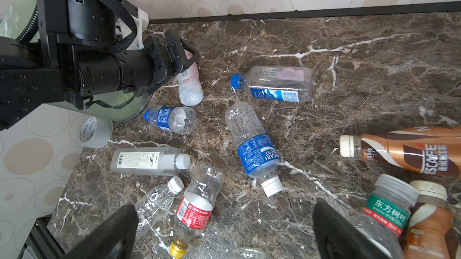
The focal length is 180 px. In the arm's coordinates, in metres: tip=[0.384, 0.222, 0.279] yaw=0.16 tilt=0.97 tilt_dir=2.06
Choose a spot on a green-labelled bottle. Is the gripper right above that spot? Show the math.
Green-labelled bottle: at (384, 210)
Going straight down, the gripper lands at: (287, 201)
Offset right in the image ≈ 0.120 m
Offset up in the image ≈ -0.008 m
Image right, in the arm's axes = (cos(yaw), sin(yaw)) = (cos(0.16), sin(0.16)) = (0.987, 0.159)
Image up, in the arm's axes = (-sin(yaw), cos(yaw)) = (-0.159, 0.987)
Move = offset right × image right + offset up × image up = 0.120 × (0.987, 0.159) + (-0.008) × (-0.159, 0.987) = (0.120, 0.011) m
New position = tip + move = (0.384, 0.222) + (0.120, 0.011) = (0.504, 0.233) m
Length of the move = √(0.120² + 0.011²) = 0.121 m
Lined up (within 0.02 m)? 0.121 ≥ 0.02, so no
